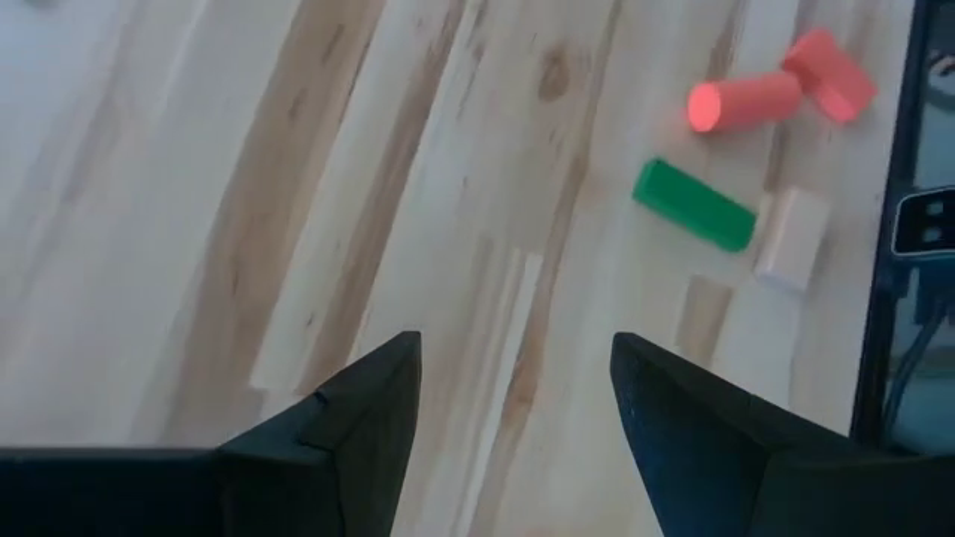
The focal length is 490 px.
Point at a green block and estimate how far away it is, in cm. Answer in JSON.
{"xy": [672, 191], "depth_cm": 29.1}
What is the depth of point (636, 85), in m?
0.309
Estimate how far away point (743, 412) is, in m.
0.069
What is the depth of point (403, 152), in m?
0.275
